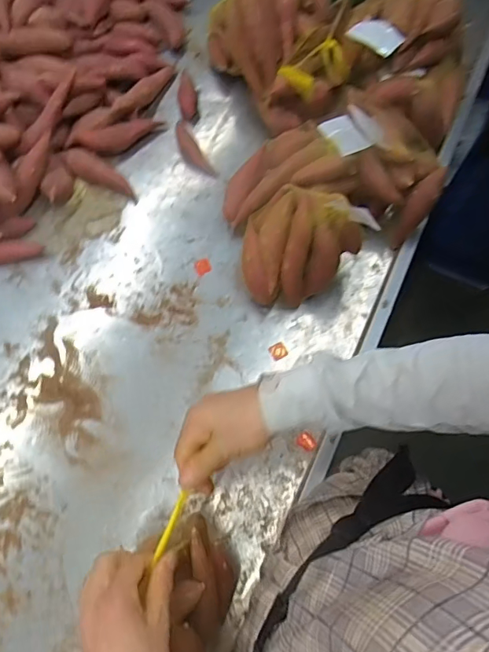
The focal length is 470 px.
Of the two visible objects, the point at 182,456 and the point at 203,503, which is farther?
the point at 203,503

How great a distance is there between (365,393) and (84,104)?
635 millimetres

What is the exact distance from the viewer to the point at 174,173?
749mm

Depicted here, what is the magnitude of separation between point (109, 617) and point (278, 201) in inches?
18.95

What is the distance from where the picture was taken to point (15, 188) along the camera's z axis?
0.669 m

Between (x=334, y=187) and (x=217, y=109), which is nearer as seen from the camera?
(x=334, y=187)

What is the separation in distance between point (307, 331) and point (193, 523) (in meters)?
0.295

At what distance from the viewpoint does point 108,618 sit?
377 millimetres

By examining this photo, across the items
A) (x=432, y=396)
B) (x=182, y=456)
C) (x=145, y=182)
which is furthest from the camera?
(x=145, y=182)

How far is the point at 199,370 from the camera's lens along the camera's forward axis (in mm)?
651

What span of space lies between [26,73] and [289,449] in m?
0.678

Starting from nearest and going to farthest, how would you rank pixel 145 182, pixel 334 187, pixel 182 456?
pixel 182 456 → pixel 334 187 → pixel 145 182

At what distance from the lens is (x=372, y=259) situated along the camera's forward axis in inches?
27.42

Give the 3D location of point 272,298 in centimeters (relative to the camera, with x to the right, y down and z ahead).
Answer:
(3.8, -3.8, 63.7)

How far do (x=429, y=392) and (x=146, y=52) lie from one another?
2.414 feet

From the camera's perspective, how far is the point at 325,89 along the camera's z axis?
69.6 cm

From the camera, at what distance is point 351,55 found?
0.702 m

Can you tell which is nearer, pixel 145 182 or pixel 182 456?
pixel 182 456

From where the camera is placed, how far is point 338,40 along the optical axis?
69.9 centimetres

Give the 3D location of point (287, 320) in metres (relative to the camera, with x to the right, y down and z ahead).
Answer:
(0.061, -0.007, 0.672)

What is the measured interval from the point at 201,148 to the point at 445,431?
58.6 centimetres

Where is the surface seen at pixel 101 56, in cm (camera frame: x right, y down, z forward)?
(-23.3, -43.9, 76.6)

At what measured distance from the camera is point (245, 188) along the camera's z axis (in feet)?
2.209
